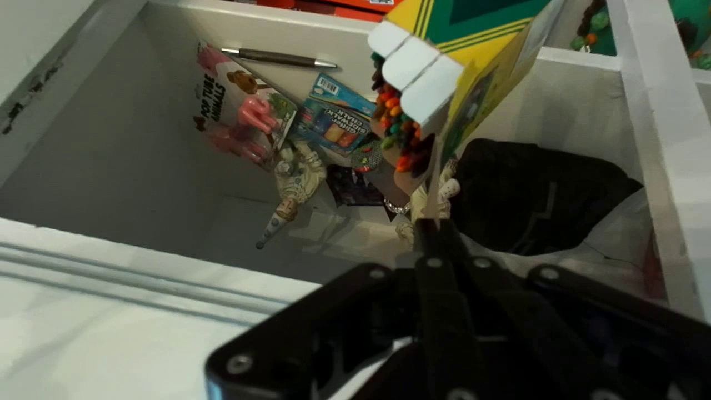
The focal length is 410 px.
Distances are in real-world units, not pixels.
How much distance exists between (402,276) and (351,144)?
42.2cm

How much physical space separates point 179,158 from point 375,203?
0.318m

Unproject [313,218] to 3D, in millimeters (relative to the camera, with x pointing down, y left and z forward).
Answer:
(33, 87, 776)

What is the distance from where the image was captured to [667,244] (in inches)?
11.51

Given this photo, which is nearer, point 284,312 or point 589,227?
point 284,312

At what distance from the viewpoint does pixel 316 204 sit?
0.755m

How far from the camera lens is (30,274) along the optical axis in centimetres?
22.6

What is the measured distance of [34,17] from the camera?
1.055ft

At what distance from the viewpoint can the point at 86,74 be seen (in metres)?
0.379

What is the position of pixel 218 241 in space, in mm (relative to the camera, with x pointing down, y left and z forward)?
(75, 260, 758)

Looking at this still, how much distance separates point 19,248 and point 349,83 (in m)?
0.352

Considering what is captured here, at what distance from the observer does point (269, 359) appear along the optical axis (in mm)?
87

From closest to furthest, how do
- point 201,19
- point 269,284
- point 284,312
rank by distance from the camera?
1. point 284,312
2. point 269,284
3. point 201,19

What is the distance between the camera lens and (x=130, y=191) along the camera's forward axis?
51.8cm

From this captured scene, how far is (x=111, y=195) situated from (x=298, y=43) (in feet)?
0.926

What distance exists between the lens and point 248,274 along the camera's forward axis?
0.841ft

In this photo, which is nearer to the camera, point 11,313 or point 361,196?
point 11,313

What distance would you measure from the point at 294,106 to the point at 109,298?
0.327 meters

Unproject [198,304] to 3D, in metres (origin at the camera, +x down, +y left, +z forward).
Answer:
(0.056, 0.087, 0.222)

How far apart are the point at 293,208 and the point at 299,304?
0.471m

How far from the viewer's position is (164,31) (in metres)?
0.476

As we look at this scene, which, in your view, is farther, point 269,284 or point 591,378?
point 269,284

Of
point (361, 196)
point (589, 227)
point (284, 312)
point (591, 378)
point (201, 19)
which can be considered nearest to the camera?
point (591, 378)
